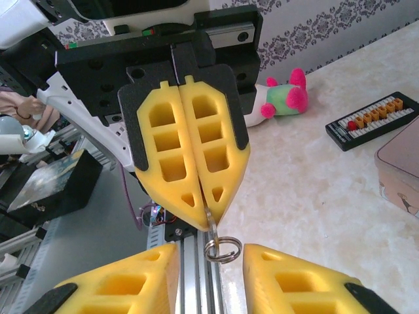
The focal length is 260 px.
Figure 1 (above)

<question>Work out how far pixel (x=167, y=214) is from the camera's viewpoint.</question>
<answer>0.551m</answer>
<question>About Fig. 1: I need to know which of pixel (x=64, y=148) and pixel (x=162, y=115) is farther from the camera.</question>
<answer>pixel (x=64, y=148)</answer>
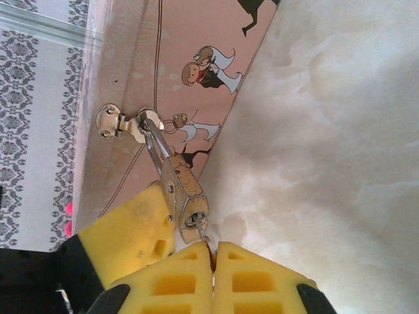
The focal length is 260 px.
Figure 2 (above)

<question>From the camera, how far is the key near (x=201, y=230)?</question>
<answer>0.101m</answer>
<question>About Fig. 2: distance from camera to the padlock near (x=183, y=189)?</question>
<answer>0.097m</answer>
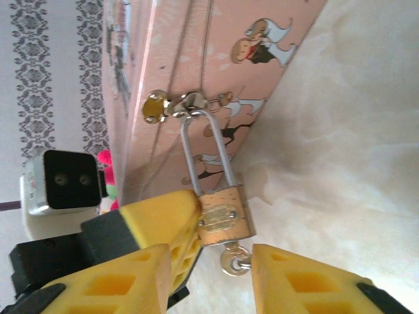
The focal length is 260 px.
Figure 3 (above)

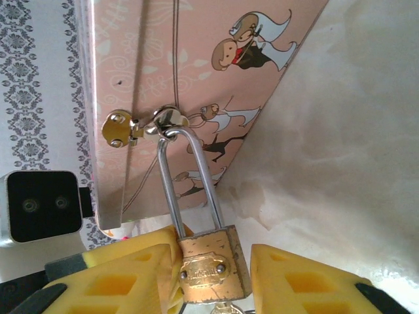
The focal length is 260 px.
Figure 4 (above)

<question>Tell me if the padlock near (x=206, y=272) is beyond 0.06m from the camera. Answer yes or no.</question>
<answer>yes</answer>
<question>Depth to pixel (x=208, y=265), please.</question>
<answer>0.092m</answer>
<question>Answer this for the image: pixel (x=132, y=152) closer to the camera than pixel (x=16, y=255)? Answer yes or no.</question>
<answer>yes</answer>
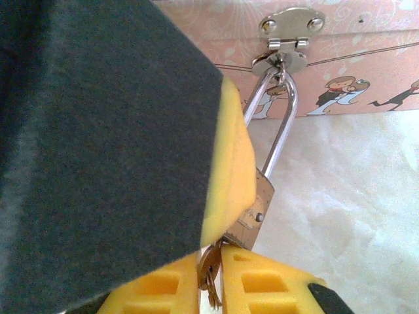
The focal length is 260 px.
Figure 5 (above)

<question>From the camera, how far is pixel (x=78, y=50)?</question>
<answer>0.034m</answer>
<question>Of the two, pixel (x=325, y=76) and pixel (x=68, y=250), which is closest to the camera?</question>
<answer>pixel (x=68, y=250)</answer>
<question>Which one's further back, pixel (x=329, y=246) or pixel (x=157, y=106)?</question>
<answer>pixel (x=329, y=246)</answer>
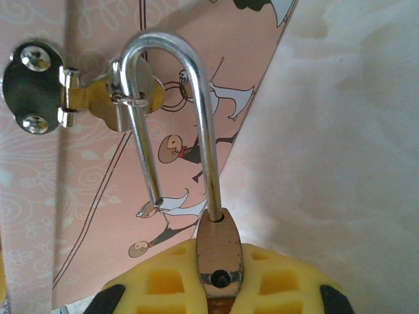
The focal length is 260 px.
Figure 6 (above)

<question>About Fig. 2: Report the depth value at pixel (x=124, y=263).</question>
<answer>0.126m</answer>
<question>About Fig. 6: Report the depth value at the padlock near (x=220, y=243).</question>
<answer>0.075m</answer>
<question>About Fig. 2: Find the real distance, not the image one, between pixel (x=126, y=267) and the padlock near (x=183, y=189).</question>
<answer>0.060m</answer>
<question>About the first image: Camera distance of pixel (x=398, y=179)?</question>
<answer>0.315m</answer>
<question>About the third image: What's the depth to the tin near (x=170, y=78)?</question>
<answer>0.123m</answer>
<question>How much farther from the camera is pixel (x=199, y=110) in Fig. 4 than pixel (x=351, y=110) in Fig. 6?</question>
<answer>0.040m</answer>
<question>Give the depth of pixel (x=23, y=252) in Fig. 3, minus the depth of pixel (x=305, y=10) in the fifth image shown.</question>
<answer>0.041m</answer>
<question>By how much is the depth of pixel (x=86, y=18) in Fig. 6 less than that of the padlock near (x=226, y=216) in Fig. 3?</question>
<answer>0.047m</answer>
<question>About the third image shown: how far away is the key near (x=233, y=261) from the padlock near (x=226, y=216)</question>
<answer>0.020m</answer>
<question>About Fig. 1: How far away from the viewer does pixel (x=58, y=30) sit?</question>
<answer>0.622m</answer>
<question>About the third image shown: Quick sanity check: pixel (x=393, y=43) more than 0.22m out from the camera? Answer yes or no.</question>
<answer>no</answer>
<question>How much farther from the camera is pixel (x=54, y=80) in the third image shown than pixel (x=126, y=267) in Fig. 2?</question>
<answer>0.496m</answer>
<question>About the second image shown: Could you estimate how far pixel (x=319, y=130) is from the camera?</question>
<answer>0.113m</answer>
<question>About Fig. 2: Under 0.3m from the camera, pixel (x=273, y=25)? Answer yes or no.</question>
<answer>yes</answer>
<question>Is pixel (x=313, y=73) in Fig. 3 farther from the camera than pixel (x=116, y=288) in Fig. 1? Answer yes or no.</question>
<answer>yes</answer>
